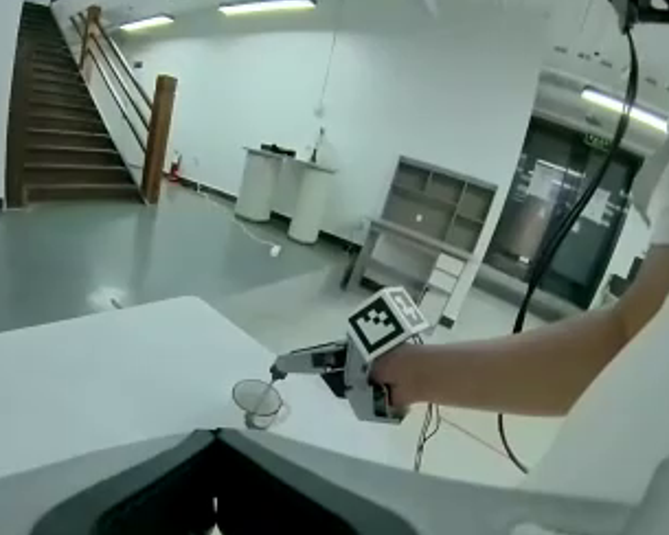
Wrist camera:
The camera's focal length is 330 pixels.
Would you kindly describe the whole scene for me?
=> A person's arm reaches in from the right, working a hand-held gripper with a black-and-white marker cube on it, and the gripper's tip is at a clear cup on a white table. Behind the table is a room with a shiny floor, white walls, a shelving unit and a dark staircase on the left.
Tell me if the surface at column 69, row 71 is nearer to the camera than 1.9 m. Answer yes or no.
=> no
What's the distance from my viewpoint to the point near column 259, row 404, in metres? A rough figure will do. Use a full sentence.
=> Relative to the camera, the point near column 259, row 404 sits at a depth of 0.5 m.
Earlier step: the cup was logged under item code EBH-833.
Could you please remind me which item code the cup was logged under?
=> EBH-833
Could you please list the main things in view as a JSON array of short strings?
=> ["staircase", "white table", "clear cup", "hand-held gripper", "cube with black-and-white marker", "person's arm", "shelving unit", "black cable", "ceiling lights"]
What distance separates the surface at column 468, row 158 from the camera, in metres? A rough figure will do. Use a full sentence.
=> The z-distance from the camera to the surface at column 468, row 158 is 3.0 m.
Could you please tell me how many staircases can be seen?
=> One staircase.
